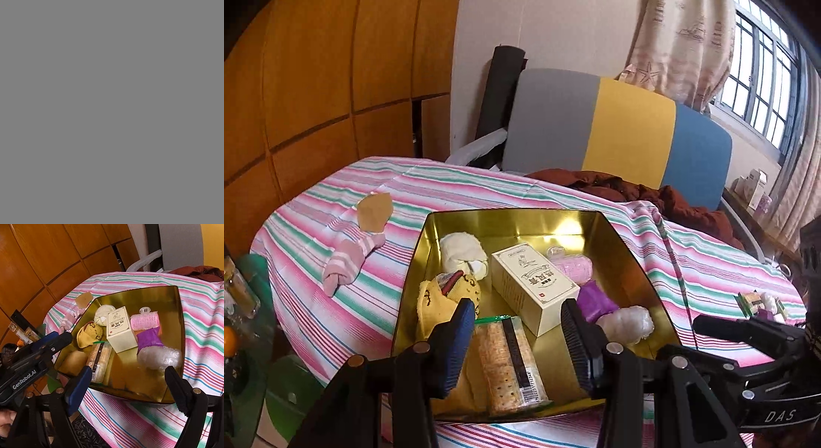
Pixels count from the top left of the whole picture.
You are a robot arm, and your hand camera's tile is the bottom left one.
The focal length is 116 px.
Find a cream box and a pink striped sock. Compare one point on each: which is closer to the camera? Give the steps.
Cream box: pixel (119, 330), depth ≈ 22.6 cm
Pink striped sock: pixel (70, 318), depth ≈ 40.0 cm
Comparison: 22.6 < 40.0
Closer to the camera: cream box
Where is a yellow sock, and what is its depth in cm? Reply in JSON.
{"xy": [89, 335], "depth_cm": 28.1}
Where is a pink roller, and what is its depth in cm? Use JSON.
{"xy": [144, 321], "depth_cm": 25.6}
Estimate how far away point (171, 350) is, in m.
0.18
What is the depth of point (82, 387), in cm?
8.5
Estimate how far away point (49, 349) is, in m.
0.12
